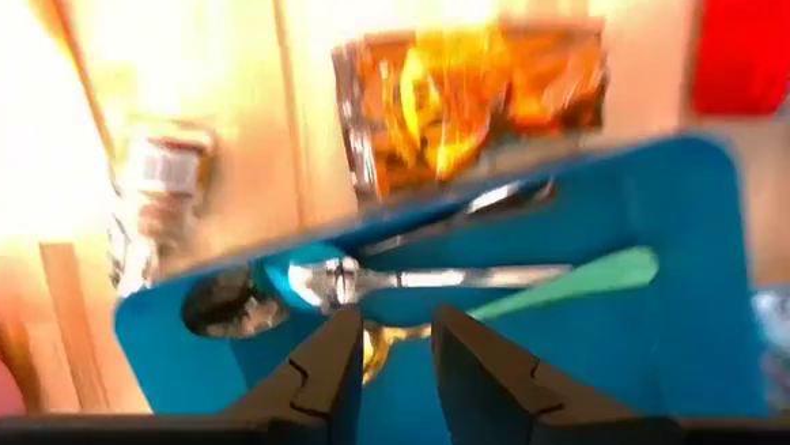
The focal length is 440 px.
From the camera's view, which side of the green-handled spoon at <624, 268>, left or right, is nearer to the gripper?
left

If I pad the canvas so the blue tray at <658, 342> ends up centred, which side needs the extra padding, left or right?
right

If the green-handled spoon at <624, 268> were pushed farther away from the gripper in the camera view, which side of the gripper would it end up on, left or right?
right

